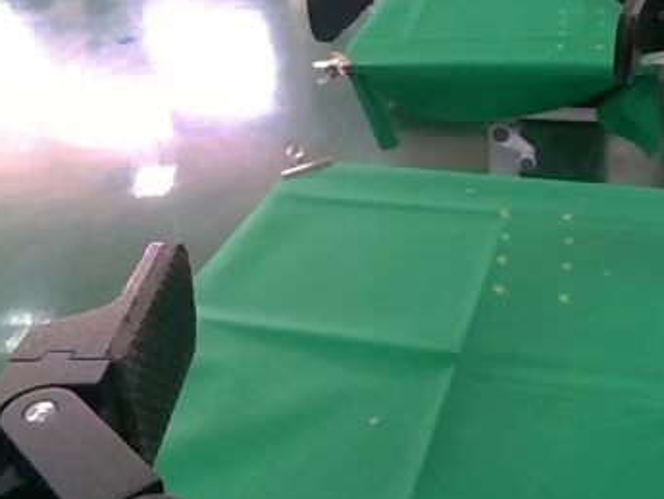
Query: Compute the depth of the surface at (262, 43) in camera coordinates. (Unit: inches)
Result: around 137.2 in
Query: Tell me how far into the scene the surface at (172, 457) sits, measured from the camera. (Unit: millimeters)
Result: around 769 mm
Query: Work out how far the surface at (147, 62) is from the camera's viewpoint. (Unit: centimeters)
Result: around 338.8 cm
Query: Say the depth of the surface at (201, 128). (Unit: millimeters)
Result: around 2874 mm
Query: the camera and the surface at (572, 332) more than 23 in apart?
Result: yep
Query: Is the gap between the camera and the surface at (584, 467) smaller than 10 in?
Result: nope
